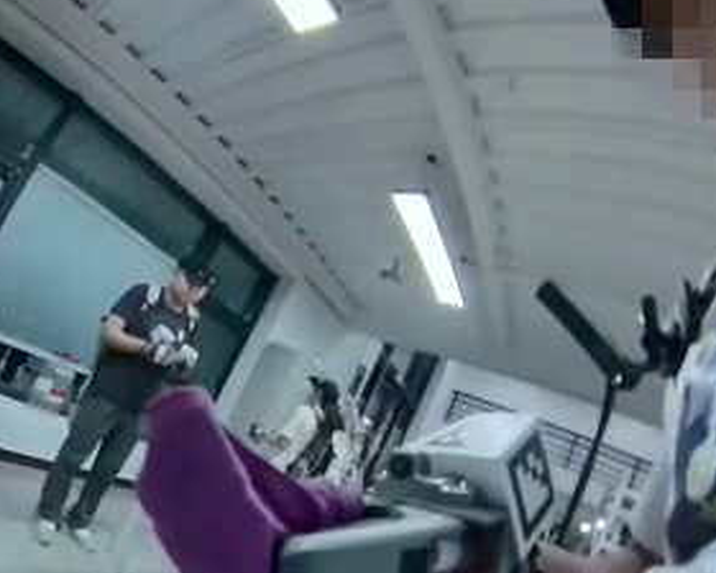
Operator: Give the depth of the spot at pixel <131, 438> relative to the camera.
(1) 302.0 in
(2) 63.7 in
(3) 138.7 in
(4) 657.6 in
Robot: 2
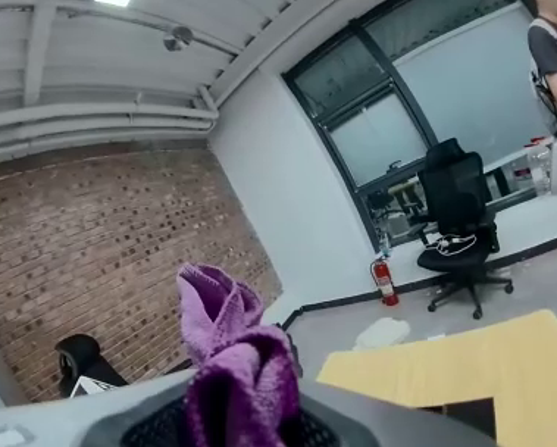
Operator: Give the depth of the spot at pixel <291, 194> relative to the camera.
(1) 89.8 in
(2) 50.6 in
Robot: 1
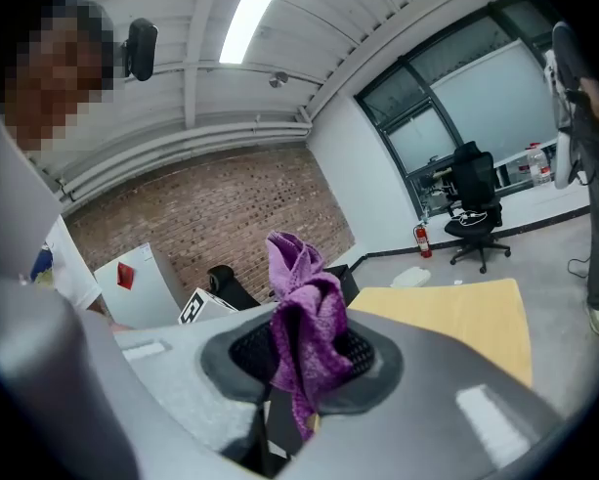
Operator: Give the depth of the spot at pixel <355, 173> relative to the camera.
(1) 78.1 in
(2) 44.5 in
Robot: 1
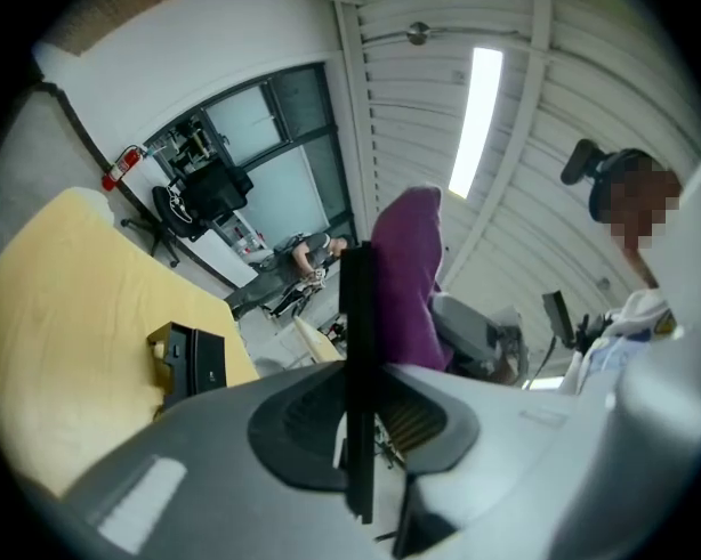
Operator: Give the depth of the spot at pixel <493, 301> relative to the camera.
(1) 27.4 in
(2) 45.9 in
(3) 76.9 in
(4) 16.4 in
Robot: 3
